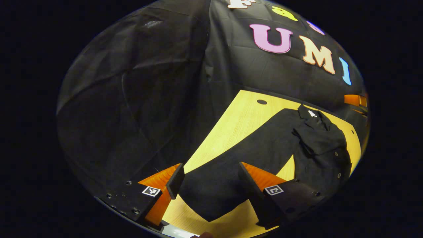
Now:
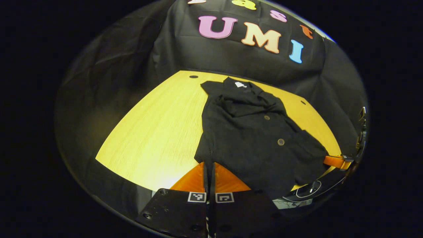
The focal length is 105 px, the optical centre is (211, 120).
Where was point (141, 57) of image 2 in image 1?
[193, 67]
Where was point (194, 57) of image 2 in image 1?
[254, 74]
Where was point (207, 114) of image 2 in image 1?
[300, 169]
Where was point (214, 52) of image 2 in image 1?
[275, 70]
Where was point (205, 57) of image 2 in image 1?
[265, 75]
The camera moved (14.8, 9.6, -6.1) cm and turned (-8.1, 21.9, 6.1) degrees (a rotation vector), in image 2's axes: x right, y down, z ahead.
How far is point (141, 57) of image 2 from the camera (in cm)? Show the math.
Match in image 1: (193, 67)
Lens distortion: too large to triangulate
Depth by eye: about 46.6 cm
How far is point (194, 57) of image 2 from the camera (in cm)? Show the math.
Match in image 1: (254, 74)
Lens distortion: too large to triangulate
Depth by eye: about 70.5 cm
